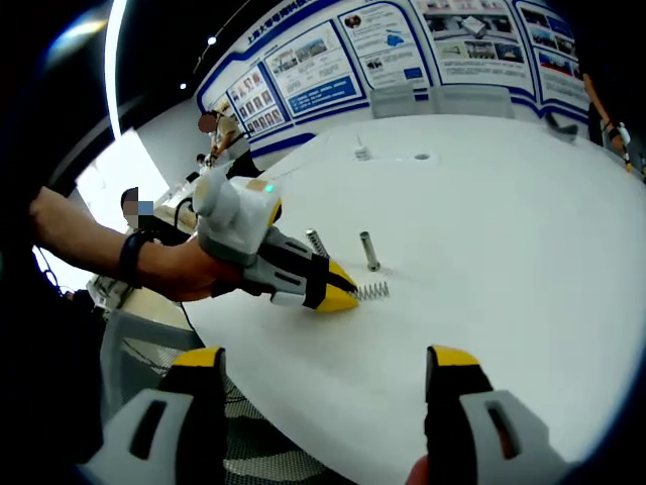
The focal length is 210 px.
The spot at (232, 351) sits 258 mm from the camera.
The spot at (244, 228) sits 160 mm from the camera.
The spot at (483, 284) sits 195 mm from the camera.
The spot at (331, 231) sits 373 mm from the camera.
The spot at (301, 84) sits 2044 mm from the camera.
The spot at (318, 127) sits 2480 mm from the camera.
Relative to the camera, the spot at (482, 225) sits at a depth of 251 mm.
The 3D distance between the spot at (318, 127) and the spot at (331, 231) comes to 2640 mm.
